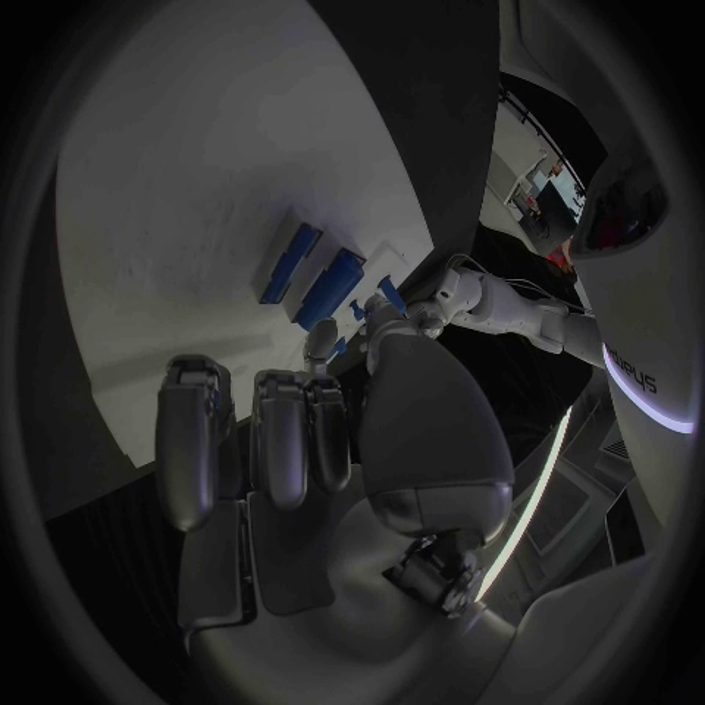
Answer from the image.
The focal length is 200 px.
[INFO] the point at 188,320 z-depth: 0.103 meters
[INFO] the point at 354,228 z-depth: 0.148 meters
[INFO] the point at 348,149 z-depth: 0.089 meters
